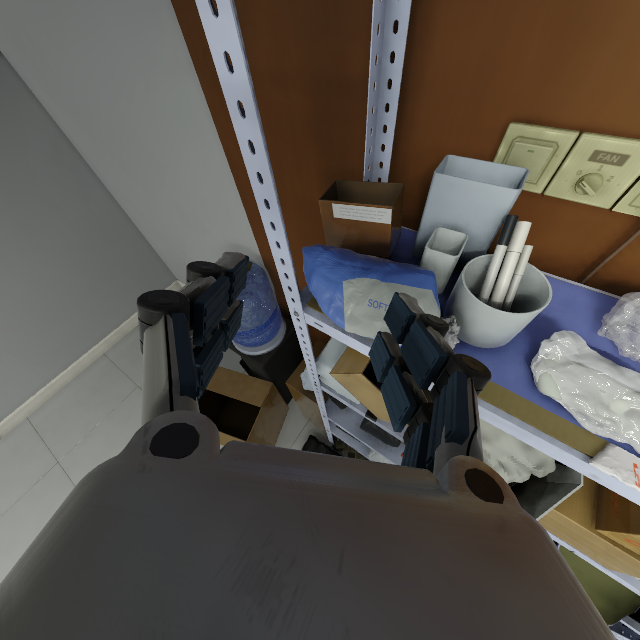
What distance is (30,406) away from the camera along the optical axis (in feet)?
6.156

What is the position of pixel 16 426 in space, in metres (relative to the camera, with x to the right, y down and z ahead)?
(-2.143, 0.752, 1.858)

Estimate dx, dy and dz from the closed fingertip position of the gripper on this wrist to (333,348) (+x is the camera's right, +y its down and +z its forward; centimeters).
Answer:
(3.9, 7.5, 55.0)

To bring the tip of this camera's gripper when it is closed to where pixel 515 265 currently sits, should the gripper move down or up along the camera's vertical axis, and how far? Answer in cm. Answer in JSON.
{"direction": "up", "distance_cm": 7.6}

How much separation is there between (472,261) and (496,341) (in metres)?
0.120

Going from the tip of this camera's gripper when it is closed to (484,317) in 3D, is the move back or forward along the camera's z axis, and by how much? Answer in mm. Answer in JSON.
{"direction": "forward", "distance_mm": 198}

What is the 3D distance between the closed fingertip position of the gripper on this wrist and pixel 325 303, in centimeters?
29.2

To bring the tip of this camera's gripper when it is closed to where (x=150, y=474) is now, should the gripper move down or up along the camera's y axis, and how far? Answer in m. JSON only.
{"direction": "down", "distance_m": 0.023}

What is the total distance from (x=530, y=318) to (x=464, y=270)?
0.100 m

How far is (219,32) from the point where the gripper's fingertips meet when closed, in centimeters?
22.7

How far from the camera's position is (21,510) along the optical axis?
156.5 cm

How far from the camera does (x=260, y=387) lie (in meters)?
1.357

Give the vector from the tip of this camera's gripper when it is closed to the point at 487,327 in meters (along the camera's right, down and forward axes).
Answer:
(0.230, 0.009, 0.208)

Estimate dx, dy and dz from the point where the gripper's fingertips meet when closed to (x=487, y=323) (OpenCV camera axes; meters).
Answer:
(0.227, 0.004, 0.203)

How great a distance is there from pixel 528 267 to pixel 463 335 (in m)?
0.126

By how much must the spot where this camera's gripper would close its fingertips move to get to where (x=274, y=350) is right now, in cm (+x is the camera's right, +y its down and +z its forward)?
(-22.0, 14.8, 113.8)

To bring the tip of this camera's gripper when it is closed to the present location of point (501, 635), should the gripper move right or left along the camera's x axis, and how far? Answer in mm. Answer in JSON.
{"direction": "right", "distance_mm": 27}

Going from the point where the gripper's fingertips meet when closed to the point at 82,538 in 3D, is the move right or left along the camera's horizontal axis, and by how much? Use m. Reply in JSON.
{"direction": "left", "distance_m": 0.026}

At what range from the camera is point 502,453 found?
472 mm

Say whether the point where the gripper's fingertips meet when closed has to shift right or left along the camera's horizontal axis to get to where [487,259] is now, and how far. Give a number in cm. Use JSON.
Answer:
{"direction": "right", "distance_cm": 24.9}
